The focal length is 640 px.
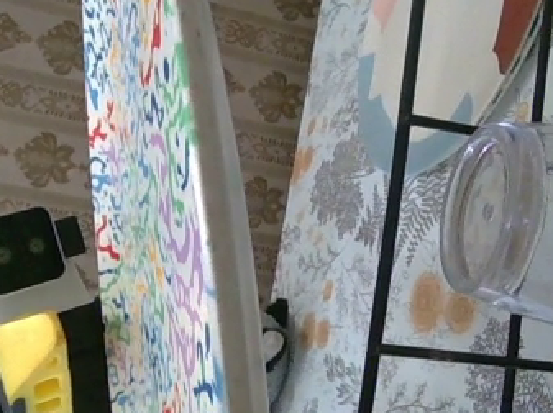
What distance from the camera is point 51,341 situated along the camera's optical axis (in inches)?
9.69

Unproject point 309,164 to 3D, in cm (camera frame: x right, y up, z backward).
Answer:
(3.6, 4.6, -71.4)

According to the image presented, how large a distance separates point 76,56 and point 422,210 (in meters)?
0.520

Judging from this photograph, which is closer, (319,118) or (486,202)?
(486,202)

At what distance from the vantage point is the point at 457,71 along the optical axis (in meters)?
0.420

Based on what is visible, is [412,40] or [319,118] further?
[319,118]

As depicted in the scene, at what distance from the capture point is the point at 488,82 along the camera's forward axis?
377mm

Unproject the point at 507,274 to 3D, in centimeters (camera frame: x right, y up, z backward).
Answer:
(6.5, -1.9, -18.4)

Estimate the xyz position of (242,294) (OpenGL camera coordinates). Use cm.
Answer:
(-0.3, -0.8, -6.1)

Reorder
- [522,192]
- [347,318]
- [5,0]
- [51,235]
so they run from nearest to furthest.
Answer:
[522,192]
[51,235]
[347,318]
[5,0]

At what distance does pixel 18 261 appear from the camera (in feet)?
1.081

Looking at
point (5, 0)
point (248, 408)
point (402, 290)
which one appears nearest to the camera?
point (248, 408)

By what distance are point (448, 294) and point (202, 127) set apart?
0.358 metres

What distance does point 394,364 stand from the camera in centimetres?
44.5

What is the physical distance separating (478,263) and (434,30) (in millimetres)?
309

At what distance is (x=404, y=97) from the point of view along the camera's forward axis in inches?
9.51

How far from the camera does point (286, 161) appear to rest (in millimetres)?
855

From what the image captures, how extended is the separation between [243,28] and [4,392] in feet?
2.210

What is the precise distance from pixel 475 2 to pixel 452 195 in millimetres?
246

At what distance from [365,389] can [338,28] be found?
552 mm

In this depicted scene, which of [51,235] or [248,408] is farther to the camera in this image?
[51,235]

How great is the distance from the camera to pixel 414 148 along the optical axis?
0.458 m

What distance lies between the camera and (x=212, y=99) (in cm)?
6.4
